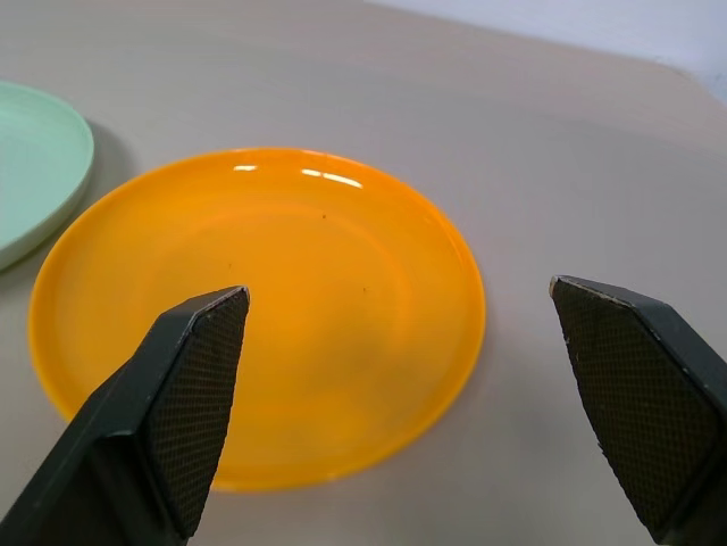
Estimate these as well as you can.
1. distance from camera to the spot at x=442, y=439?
~17.6 centimetres
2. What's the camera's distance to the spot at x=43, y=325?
~17.7 centimetres
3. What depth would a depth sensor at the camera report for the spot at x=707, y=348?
~6.7 centimetres
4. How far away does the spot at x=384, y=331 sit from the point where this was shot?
~21.0 centimetres
